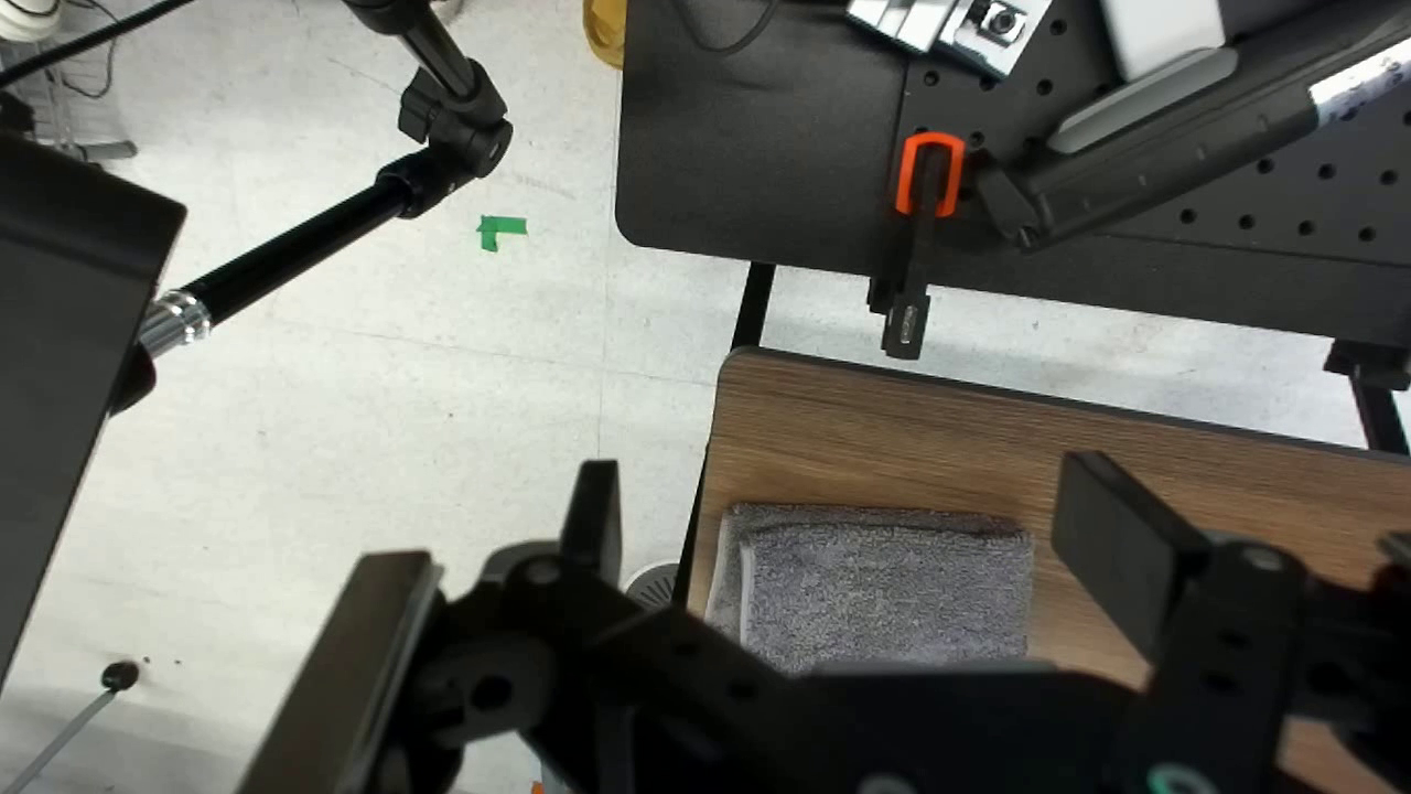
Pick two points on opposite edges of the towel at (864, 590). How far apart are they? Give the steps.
True size ≈ 18.4 cm
Opposite edges: (711, 585), (1030, 597)
Size in the image = √((1030 − 711)² + (597 − 585)²) = 319 px
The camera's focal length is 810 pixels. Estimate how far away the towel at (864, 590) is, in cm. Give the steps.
Depth = focal length × true size / size in the image = 810 × 18.4 / 319 = 46.7 cm
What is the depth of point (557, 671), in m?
0.11
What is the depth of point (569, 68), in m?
1.11
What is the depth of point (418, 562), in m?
0.11
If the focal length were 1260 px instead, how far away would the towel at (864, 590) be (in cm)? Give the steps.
Depth = focal length × true size / size in the image = 1260 × 18.4 / 319 = 72.7 cm
